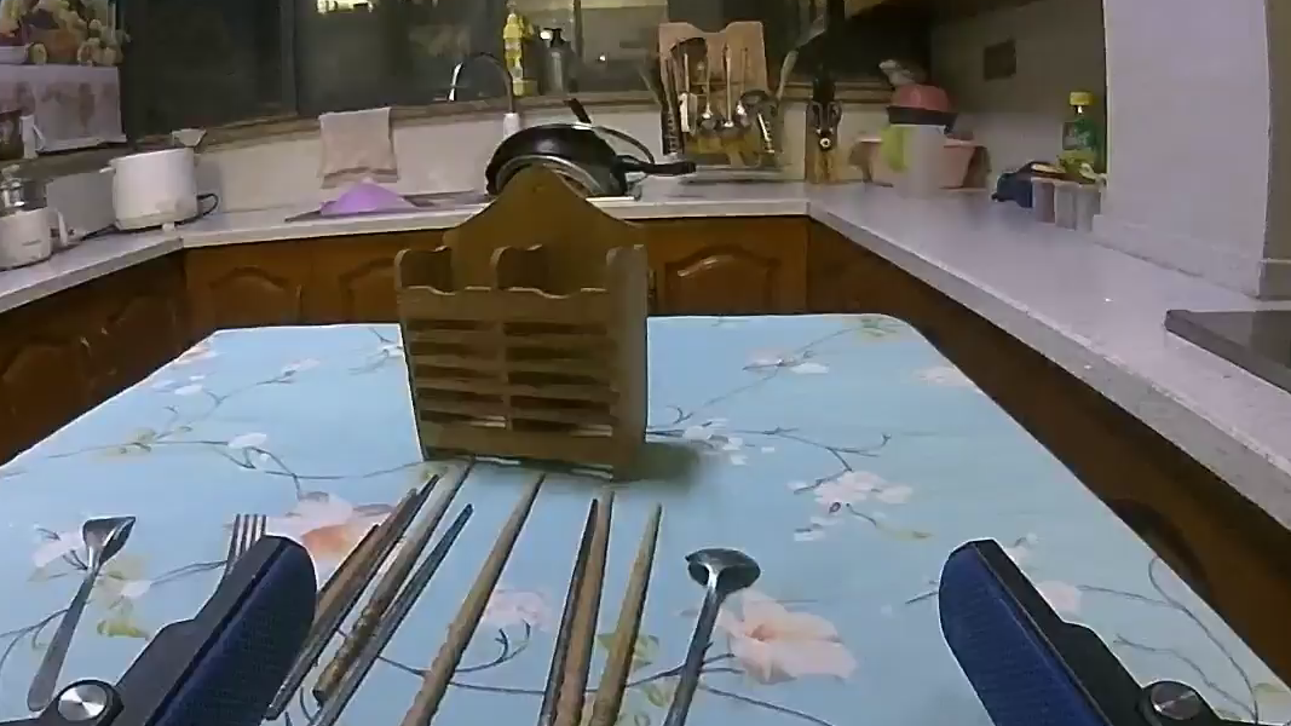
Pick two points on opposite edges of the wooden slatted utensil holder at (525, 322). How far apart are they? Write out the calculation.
Real size ≈ 18.6 cm
Opposite edges: (520, 458), (524, 171)
Size in the image = √((524 - 520)² + (458 - 171)²) = 287 px
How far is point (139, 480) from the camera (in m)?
0.430
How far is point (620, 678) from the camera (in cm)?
27.1
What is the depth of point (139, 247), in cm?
140.3
